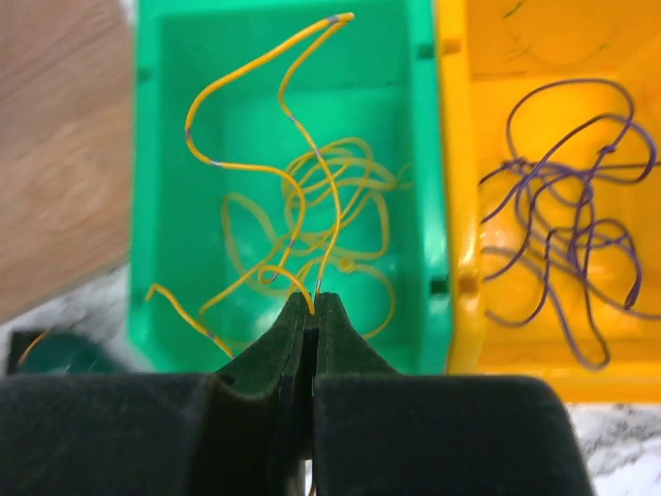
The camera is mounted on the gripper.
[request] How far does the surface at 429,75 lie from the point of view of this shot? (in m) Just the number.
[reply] 0.152
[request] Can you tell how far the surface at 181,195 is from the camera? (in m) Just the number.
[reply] 0.176
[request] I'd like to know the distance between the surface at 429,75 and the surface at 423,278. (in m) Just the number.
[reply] 0.076
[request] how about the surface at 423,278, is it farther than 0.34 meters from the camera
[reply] No
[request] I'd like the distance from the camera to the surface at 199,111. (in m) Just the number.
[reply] 0.195
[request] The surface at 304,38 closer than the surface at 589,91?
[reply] Yes
